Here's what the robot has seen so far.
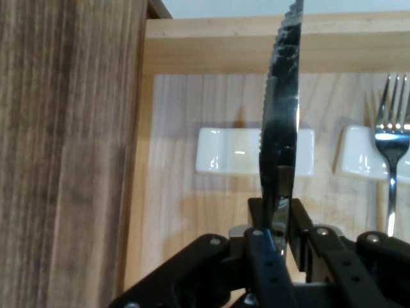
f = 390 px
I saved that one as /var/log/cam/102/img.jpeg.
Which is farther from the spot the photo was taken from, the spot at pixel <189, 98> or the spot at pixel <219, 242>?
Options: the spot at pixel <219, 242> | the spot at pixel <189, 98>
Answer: the spot at pixel <189, 98>
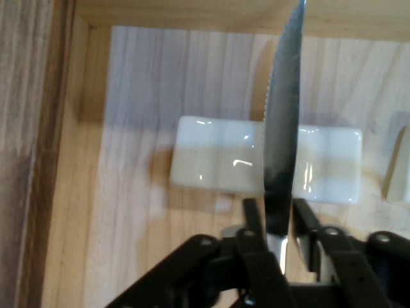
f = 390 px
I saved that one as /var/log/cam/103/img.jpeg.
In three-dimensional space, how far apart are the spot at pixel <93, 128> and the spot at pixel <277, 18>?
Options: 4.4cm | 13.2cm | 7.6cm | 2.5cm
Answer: 13.2cm
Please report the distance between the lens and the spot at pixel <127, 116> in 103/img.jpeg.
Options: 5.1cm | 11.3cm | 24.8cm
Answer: 24.8cm
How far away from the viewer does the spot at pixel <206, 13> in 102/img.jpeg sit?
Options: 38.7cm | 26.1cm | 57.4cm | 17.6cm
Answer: 38.7cm
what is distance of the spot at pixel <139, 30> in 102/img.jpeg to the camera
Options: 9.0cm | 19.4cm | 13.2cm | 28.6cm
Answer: 28.6cm
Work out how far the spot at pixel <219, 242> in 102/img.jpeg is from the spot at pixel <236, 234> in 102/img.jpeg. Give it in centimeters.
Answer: 1.4cm
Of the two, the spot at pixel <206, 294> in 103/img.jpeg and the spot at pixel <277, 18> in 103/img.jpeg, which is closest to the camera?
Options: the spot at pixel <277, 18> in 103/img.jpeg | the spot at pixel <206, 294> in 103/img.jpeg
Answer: the spot at pixel <206, 294> in 103/img.jpeg
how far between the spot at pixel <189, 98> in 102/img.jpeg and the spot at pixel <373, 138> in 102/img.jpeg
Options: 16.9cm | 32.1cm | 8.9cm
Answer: 16.9cm
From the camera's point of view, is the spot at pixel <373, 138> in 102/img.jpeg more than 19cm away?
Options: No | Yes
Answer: Yes
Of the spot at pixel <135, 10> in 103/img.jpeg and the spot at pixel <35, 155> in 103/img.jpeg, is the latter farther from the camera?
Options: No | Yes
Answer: No
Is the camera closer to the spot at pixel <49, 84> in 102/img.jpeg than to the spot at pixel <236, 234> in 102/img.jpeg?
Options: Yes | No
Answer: No
